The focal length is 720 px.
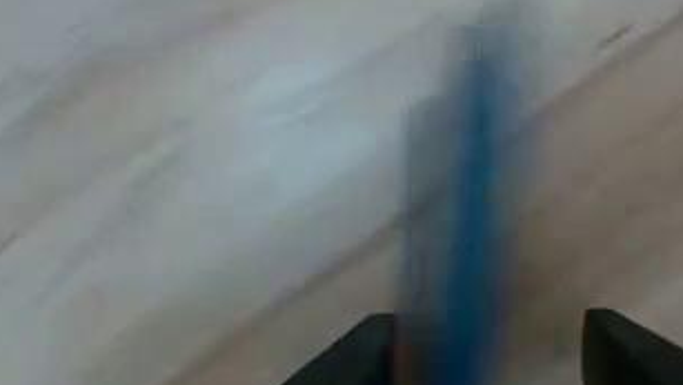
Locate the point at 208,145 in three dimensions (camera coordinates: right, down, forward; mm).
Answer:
(-21, -7, 118)

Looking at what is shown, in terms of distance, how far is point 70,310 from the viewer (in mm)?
119

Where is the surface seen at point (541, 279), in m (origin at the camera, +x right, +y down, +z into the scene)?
(0.032, 0.014, 0.110)

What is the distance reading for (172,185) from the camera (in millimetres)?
118

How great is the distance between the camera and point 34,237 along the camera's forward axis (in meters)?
0.120

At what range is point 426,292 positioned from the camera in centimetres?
11.2

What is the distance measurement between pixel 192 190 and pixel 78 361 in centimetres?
3.2

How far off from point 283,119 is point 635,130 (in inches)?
2.20

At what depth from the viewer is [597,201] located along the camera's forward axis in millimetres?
110

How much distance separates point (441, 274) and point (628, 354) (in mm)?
35

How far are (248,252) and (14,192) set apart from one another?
3.9 centimetres

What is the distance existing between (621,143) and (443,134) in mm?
28

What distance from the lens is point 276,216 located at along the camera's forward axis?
0.381ft

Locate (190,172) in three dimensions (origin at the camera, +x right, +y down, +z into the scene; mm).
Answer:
(-24, -3, 118)

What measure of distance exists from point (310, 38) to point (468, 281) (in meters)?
0.046

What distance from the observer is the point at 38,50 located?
0.123 metres

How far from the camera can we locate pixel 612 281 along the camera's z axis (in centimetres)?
10.9

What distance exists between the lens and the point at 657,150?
4.32 inches
